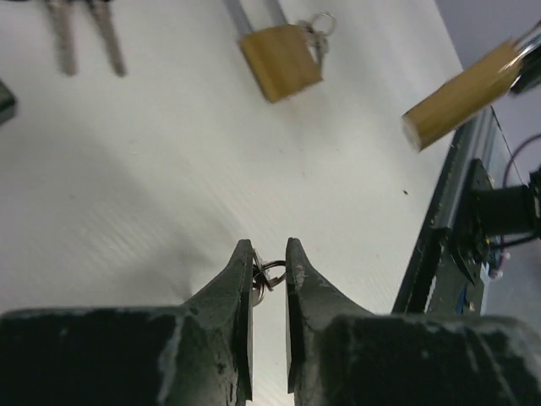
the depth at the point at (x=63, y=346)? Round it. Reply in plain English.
That's 3 centimetres.
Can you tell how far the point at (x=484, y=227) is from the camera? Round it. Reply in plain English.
Somewhere near 42 centimetres.
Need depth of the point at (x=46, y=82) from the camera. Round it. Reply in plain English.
14 centimetres from the camera.
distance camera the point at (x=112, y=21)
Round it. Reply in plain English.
Around 16 centimetres.
